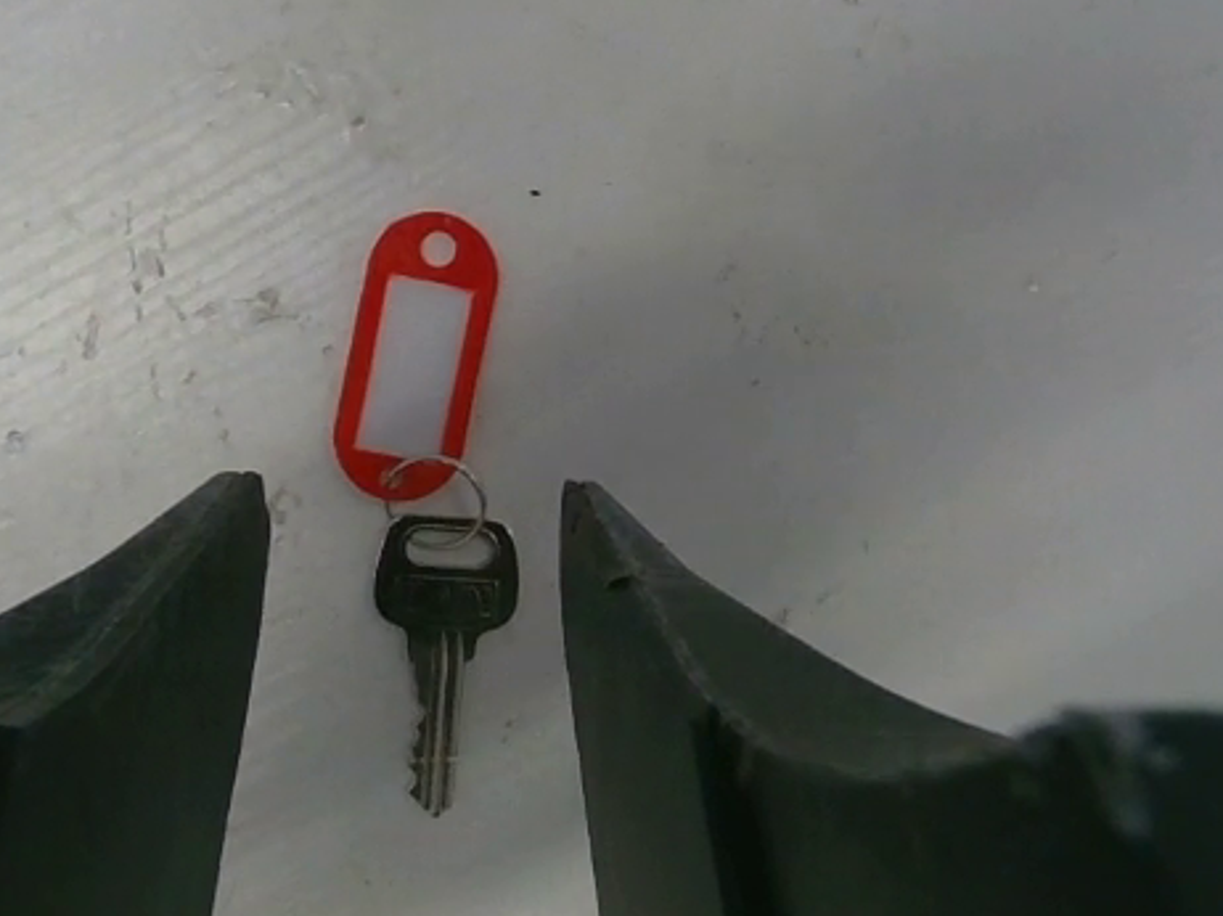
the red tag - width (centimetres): 2
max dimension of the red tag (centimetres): 5
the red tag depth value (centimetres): 19
